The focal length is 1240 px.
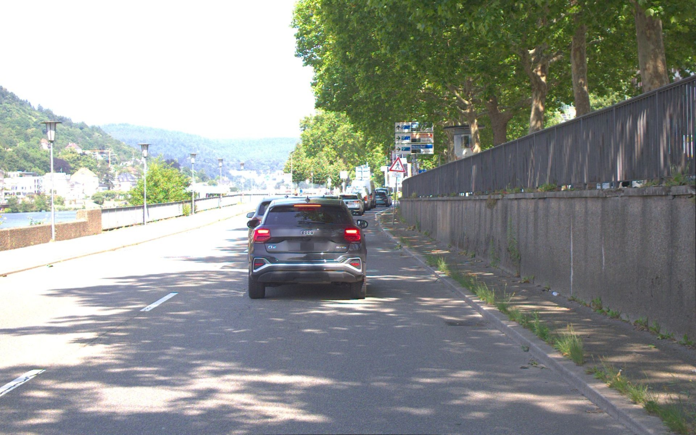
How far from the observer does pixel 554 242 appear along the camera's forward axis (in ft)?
62.4

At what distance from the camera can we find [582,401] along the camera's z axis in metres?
9.49

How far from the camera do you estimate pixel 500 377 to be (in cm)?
1077

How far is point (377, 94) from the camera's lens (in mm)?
60911

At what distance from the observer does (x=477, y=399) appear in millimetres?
9581

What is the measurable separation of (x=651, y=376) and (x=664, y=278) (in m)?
2.55

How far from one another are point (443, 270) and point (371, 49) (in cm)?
2610

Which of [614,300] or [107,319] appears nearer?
[614,300]

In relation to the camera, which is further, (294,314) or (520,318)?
(294,314)

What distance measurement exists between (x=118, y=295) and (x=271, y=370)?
9.30 metres

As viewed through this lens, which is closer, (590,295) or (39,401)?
(39,401)

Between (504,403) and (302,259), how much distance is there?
8923 mm

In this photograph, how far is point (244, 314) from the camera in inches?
645

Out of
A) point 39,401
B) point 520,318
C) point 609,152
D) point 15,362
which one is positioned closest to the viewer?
point 39,401

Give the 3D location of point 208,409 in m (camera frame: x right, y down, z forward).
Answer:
(-1.00, 1.42, 9.02)

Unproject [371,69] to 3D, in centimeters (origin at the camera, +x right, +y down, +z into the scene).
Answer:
(127, -711, 6191)

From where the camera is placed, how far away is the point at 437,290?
20725 mm

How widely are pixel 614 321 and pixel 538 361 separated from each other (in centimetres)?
257

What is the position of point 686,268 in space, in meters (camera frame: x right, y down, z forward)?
(3.15, 0.51, 11.47)

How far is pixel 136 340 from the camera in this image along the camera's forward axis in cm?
1326

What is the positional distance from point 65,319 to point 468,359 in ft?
20.6

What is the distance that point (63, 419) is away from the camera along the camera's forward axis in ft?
28.3

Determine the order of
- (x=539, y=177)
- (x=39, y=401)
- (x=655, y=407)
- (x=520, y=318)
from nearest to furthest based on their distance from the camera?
(x=655, y=407) < (x=39, y=401) < (x=520, y=318) < (x=539, y=177)
